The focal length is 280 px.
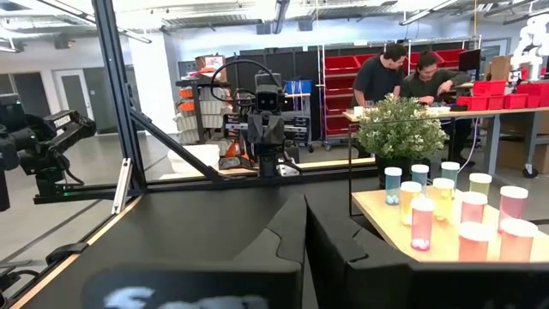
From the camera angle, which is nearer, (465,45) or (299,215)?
(299,215)

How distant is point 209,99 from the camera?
2.680 meters

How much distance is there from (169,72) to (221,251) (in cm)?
509.1

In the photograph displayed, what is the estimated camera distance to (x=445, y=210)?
1.332 feet

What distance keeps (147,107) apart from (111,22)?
4812mm

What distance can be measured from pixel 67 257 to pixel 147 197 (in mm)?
256

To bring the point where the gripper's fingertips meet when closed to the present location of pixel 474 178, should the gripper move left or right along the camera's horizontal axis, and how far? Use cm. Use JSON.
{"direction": "right", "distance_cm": 28.7}

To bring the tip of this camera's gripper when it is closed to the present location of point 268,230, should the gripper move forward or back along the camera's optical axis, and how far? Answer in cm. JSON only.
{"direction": "back", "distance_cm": 3.7}

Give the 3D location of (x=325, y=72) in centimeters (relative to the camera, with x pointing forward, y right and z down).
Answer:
(418.8, 75.3, -125.4)

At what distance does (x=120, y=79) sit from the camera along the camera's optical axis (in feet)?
2.240

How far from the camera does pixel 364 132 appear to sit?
2.065 ft

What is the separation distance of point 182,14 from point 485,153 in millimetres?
4860

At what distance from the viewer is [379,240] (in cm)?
6.7

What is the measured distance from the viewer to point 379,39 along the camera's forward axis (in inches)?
190.01

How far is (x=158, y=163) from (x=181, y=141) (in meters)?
1.500

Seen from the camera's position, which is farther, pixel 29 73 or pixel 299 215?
pixel 29 73

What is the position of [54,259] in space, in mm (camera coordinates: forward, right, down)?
(472, -381, 179)

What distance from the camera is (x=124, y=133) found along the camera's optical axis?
0.709m

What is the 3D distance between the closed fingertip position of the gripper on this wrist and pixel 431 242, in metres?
0.330

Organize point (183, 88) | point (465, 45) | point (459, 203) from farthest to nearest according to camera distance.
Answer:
point (465, 45)
point (183, 88)
point (459, 203)

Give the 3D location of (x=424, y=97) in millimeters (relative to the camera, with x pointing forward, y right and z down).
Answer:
(2754, 1485, -580)

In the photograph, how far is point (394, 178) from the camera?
46.3cm

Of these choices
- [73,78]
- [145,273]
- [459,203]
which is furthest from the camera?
[73,78]

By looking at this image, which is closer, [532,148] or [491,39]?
[532,148]

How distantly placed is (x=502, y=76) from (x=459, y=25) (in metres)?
2.503

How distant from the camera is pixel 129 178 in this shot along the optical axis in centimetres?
71.1

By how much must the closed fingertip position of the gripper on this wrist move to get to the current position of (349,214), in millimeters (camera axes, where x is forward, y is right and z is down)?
(441, 136, 98)
